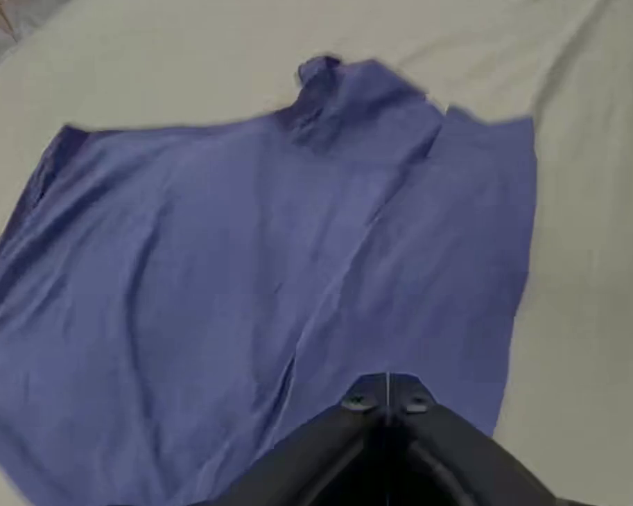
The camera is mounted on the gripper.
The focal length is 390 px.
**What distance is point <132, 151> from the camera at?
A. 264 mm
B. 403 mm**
B.

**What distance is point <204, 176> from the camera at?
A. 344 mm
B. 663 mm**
A.

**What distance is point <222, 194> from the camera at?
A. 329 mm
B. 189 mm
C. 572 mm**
A.

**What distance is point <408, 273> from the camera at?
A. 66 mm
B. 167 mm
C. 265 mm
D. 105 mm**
C.

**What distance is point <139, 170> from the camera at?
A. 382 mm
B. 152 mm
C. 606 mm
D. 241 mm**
A.

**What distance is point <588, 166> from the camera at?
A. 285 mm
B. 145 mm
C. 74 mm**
A.

